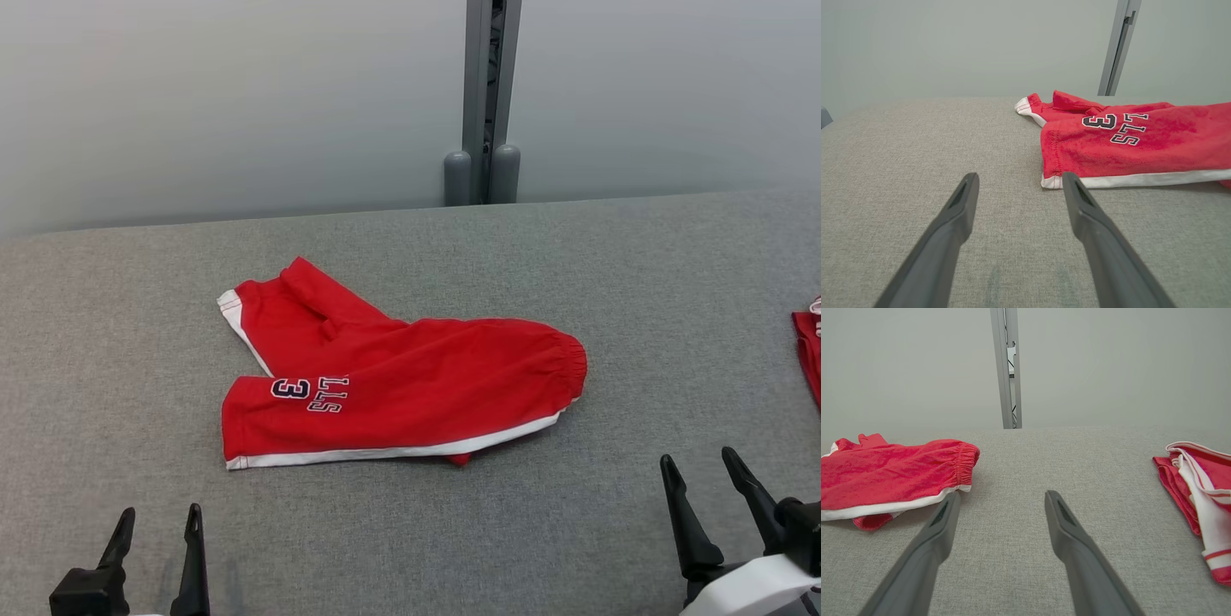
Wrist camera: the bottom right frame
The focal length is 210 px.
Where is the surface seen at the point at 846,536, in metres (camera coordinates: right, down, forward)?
(-0.186, 0.076, 0.191)

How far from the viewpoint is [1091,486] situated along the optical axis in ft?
0.833

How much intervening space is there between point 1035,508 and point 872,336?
72.4 cm

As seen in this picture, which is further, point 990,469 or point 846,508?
point 990,469

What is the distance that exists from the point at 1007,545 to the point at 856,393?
80.4 centimetres

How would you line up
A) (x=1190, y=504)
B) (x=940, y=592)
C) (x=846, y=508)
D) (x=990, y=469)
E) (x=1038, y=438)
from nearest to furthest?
(x=940, y=592)
(x=846, y=508)
(x=1190, y=504)
(x=990, y=469)
(x=1038, y=438)

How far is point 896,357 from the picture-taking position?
619mm

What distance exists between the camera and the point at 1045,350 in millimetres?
628

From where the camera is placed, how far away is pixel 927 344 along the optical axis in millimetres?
606

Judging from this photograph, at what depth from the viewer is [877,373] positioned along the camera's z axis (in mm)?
639

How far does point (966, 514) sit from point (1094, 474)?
0.165 metres

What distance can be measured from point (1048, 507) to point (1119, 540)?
0.127 metres

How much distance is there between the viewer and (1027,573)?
165 mm

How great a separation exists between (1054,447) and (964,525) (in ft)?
0.648

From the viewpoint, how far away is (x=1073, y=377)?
0.662 m

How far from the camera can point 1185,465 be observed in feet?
0.820

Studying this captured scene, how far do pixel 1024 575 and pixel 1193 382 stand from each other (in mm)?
753

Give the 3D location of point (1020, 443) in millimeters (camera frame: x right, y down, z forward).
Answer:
(-10, -31, 364)

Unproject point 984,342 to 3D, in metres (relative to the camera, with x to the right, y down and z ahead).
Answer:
(-0.120, -0.337, 0.610)

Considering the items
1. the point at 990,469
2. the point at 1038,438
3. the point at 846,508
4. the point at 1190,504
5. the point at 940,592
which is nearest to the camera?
the point at 940,592

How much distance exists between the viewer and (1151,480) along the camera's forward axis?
0.264 metres

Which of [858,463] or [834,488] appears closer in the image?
[834,488]

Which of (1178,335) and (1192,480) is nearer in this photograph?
(1192,480)
